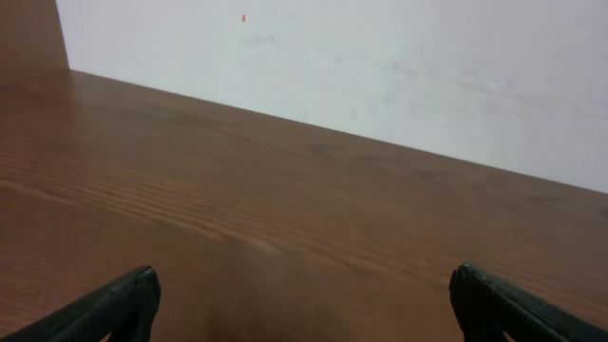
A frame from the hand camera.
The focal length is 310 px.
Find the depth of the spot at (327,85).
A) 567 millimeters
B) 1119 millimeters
A
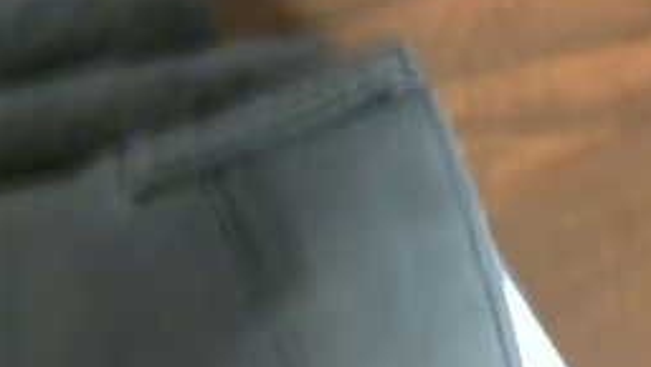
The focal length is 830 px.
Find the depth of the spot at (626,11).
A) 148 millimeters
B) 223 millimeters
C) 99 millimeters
B
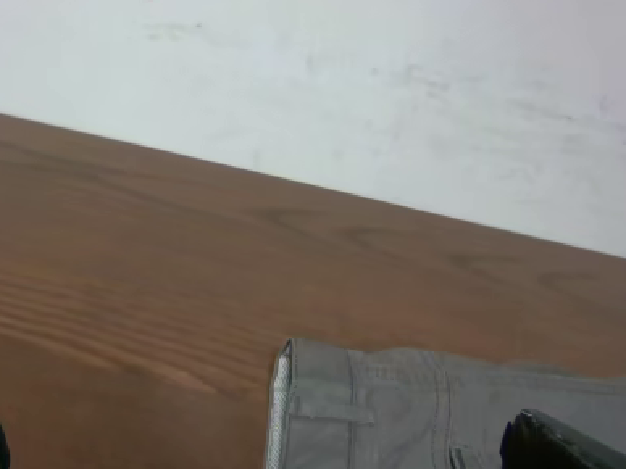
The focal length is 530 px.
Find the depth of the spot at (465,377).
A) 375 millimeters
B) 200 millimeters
A
